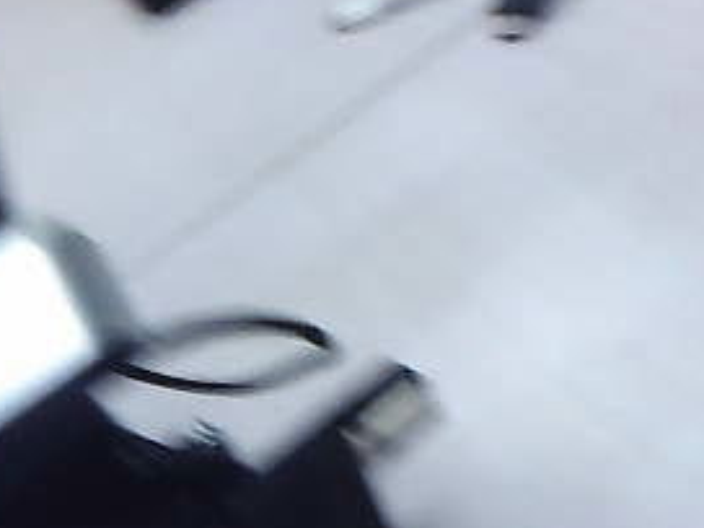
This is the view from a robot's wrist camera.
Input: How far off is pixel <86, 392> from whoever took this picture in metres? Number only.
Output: 0.188
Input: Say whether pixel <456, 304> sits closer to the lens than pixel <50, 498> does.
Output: No.
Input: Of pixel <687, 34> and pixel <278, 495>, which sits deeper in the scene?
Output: pixel <687, 34>
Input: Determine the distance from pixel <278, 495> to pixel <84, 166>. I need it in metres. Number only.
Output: 0.381
